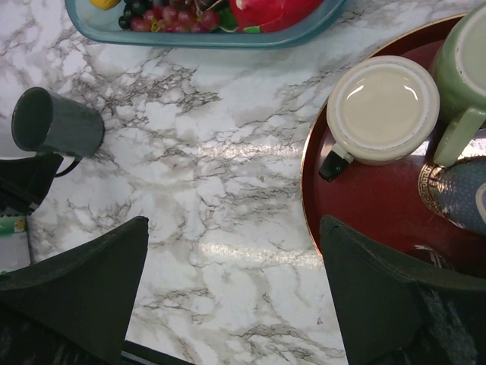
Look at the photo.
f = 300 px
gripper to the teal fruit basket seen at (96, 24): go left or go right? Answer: left
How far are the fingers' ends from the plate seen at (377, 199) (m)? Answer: 0.222 meters
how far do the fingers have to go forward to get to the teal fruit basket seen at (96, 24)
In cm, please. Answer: 32.4 centimeters
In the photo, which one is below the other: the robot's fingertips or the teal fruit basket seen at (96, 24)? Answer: the robot's fingertips
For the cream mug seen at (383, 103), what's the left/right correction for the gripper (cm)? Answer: right 11.6 centimeters
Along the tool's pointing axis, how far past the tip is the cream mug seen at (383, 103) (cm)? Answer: 11.7 centimeters
